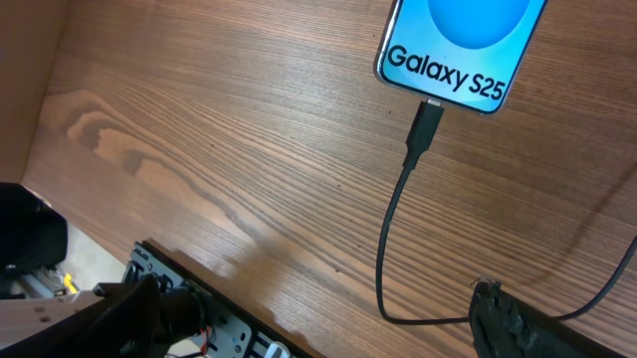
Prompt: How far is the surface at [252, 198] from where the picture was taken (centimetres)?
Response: 43.1

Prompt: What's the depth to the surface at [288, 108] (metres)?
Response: 0.417

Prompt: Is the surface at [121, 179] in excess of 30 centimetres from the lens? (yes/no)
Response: yes

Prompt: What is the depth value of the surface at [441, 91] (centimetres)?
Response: 15.0

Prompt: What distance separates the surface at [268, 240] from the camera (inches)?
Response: 16.4

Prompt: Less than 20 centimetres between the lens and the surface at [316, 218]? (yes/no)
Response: no

